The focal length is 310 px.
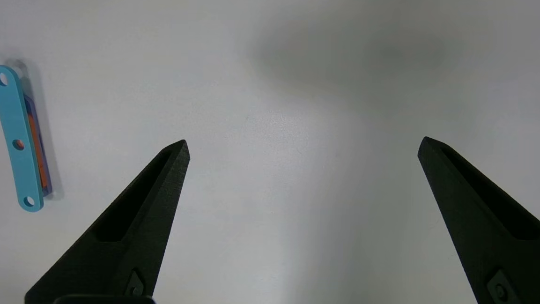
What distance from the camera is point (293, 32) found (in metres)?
0.203

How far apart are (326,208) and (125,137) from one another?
16.6cm

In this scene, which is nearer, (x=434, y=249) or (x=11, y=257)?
(x=434, y=249)

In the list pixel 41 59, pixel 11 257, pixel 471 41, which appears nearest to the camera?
pixel 471 41

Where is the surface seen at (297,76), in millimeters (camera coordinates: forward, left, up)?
(211, -19, 52)

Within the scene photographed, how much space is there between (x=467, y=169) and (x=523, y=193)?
6.69 inches

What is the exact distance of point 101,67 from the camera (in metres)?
0.227

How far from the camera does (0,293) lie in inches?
12.37

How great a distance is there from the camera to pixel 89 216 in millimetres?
270

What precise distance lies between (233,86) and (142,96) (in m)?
0.070

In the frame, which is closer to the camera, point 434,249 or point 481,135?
point 481,135

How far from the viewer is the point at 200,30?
0.691 feet

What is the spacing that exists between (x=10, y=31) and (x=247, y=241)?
0.234 m

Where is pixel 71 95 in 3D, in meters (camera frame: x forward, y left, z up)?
(0.237, 0.150, 0.042)

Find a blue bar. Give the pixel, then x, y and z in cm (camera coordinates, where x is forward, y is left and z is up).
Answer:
(16, 137), at (24.2, 19.6, 1.1)

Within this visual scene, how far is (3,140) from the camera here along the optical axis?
0.258 meters

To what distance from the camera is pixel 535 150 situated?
20.4 centimetres

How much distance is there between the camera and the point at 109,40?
8.68 inches
